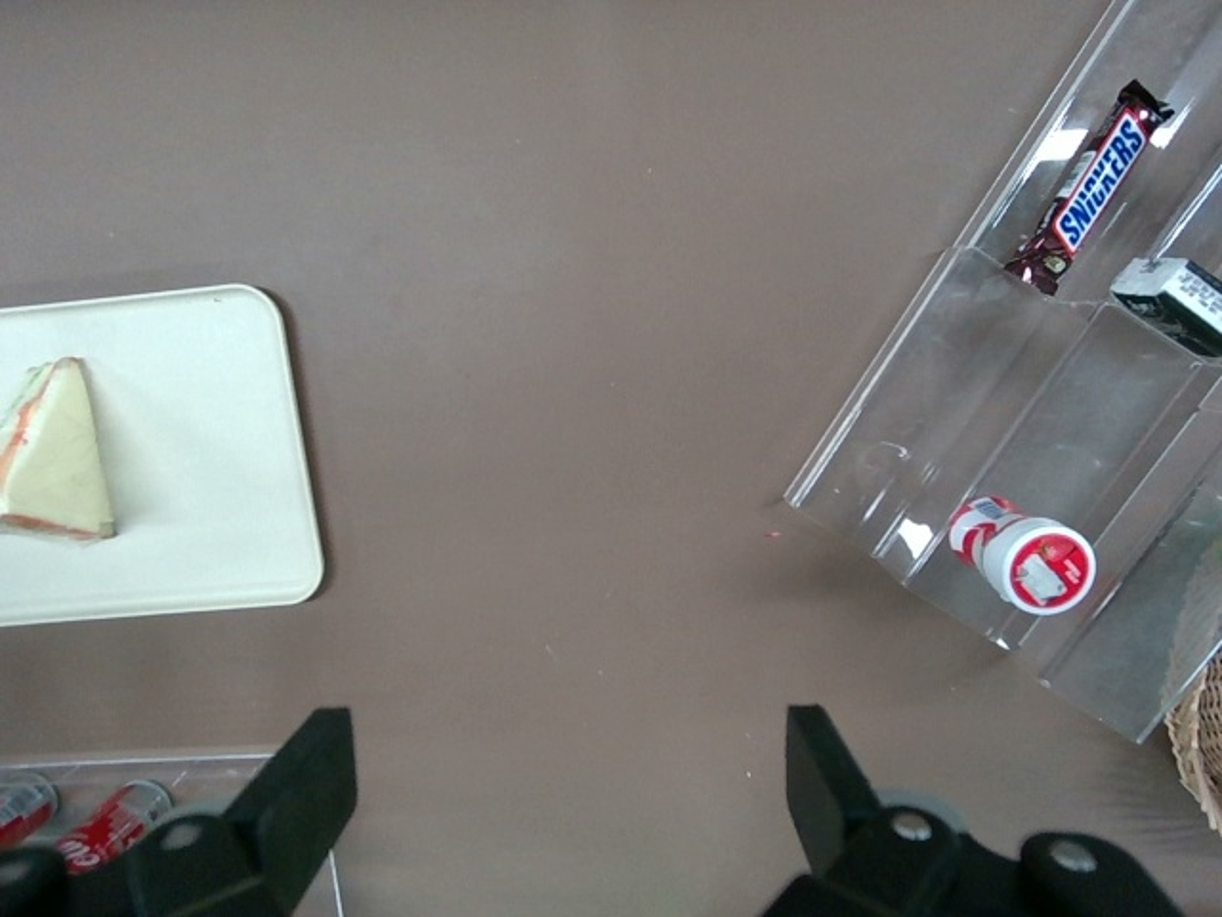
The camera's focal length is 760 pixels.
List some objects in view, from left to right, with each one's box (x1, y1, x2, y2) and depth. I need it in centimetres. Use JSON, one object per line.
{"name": "white rectangular plate", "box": [0, 285, 323, 625], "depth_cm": 61.0}
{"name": "white and red bottle", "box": [947, 497, 1096, 615], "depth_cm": 39.6}

